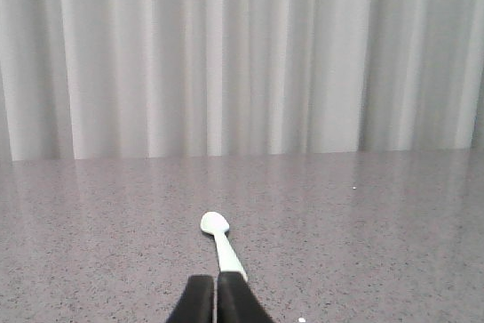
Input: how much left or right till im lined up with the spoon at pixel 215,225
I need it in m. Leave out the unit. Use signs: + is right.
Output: 0.009
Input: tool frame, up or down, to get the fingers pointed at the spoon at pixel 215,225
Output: down
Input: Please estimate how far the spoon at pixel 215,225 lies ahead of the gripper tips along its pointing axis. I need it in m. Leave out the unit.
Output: 0.341
